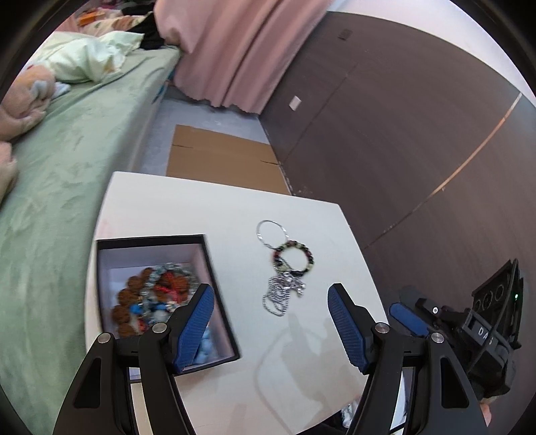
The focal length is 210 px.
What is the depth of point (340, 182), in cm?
85.7
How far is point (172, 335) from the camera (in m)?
0.072
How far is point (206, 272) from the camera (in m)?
0.175
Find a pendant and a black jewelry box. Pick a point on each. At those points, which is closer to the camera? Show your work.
Pendant: pixel (283, 283), depth ≈ 26.6 cm
Black jewelry box: pixel (121, 259), depth ≈ 15.8 cm
Depths: 15.8 < 26.6
Closer to the camera: black jewelry box
